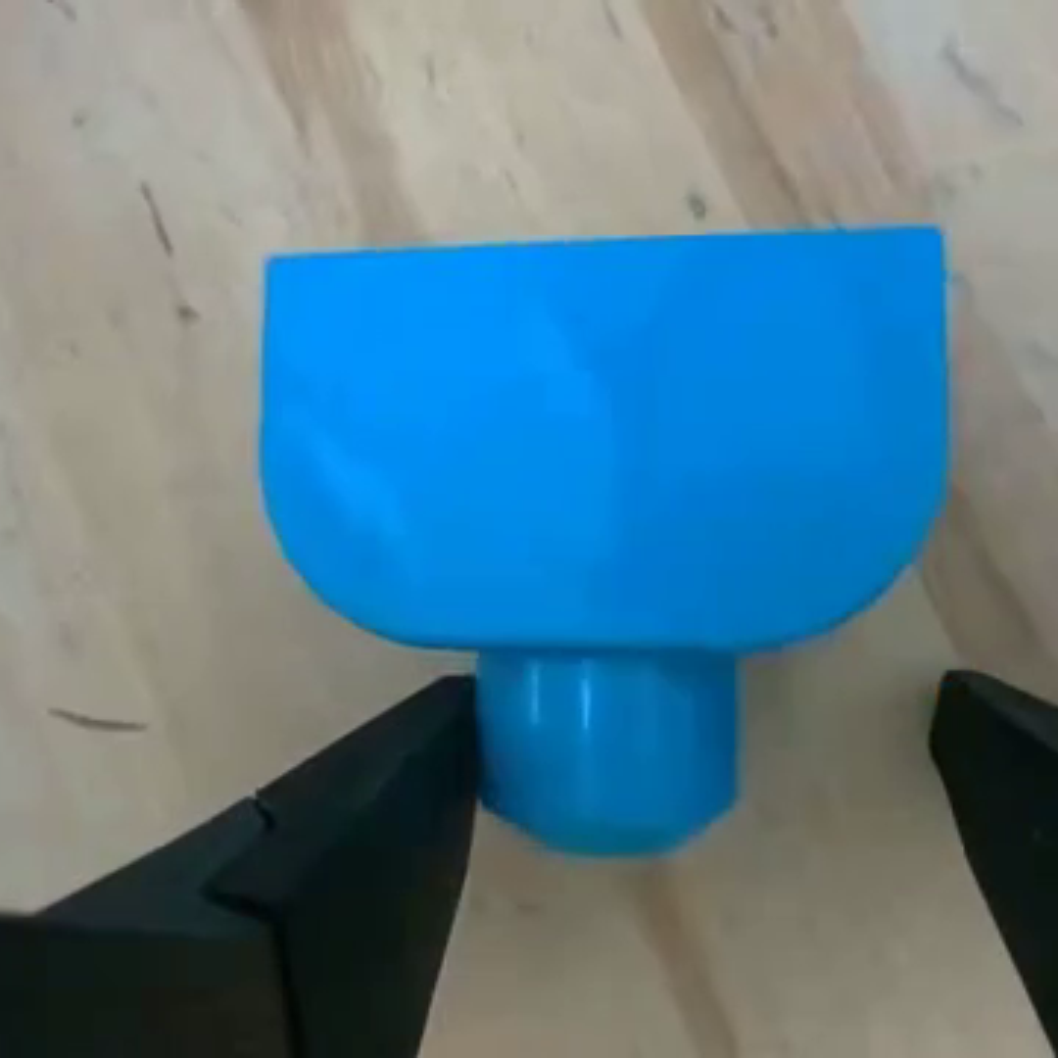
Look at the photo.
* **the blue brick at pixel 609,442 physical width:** 5.6 cm
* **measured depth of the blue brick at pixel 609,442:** 8.3 cm
